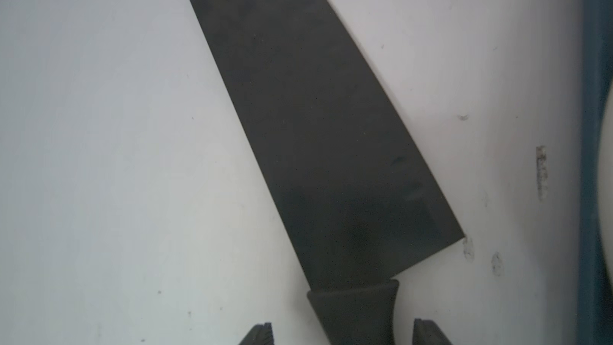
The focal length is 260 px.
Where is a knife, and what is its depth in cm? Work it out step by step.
Position in the image: (315, 126)
Edge pixels: (269, 190), (409, 134)
Span in the image = sqrt((409 - 269)^2 + (190 - 134)^2) = 151 px
Physical span: about 7.0 cm
Depth = focal length * physical span / span in the image = 260 * 7.0 / 151 = 12.1 cm
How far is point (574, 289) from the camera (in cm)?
10.0
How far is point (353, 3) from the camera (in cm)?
13.0
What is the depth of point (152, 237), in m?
0.13
